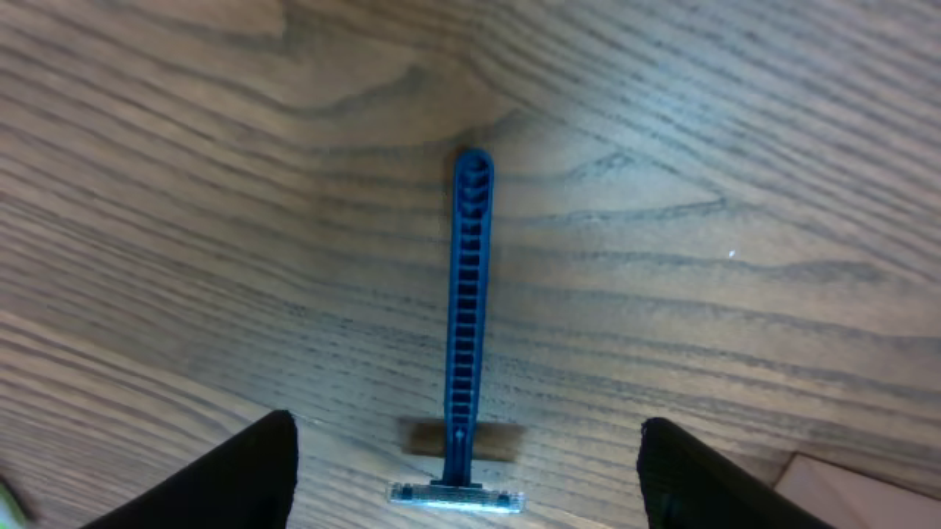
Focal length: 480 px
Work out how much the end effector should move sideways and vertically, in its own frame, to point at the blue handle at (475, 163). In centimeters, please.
Right: 0.1 centimeters and up: 3.9 centimeters
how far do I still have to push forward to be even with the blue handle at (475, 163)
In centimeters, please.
6.3 centimeters
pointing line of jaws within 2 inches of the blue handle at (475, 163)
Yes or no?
Yes
